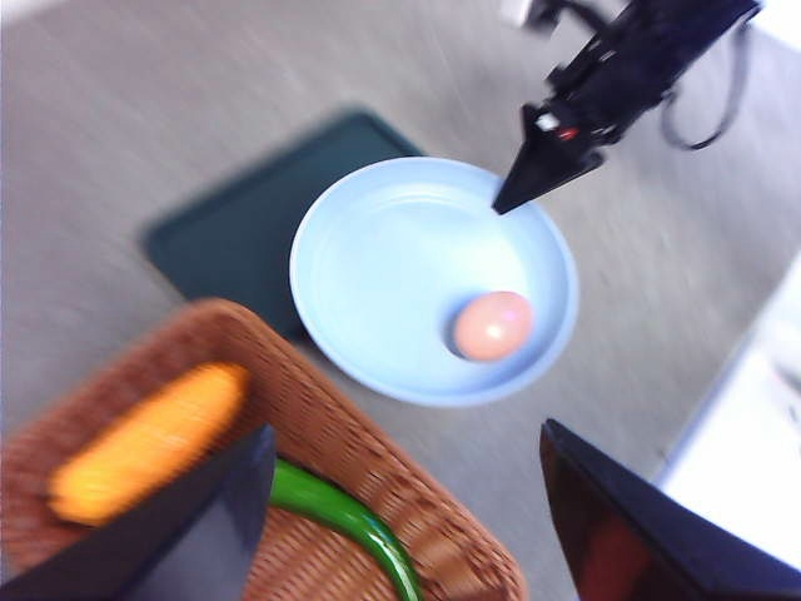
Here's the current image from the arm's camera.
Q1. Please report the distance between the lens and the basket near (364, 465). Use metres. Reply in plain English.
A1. The basket near (364, 465) has a depth from the camera of 0.380 metres.

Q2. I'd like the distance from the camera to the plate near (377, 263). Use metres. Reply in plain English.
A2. The z-distance from the camera to the plate near (377, 263) is 0.463 metres.

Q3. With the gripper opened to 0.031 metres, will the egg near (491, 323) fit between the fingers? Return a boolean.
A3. false

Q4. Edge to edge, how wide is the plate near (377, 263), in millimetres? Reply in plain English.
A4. The real-world width of the plate near (377, 263) is close to 219 millimetres.

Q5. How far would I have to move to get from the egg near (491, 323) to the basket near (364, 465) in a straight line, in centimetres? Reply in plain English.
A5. The 3D distance between the egg near (491, 323) and the basket near (364, 465) comes to 14.0 centimetres.

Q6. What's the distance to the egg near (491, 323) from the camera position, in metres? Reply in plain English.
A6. The camera sees the egg near (491, 323) at a depth of 0.432 metres.

